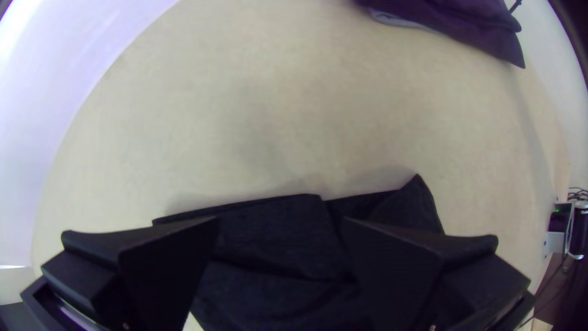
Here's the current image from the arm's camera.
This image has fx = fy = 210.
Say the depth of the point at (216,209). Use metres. About 0.158 metres
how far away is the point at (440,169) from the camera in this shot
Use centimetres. About 14.4 centimetres
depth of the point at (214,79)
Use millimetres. About 176 millimetres
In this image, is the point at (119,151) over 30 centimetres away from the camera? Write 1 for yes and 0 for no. 0
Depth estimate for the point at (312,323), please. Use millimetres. About 138 millimetres
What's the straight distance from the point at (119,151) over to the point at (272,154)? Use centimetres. About 16.9 centimetres
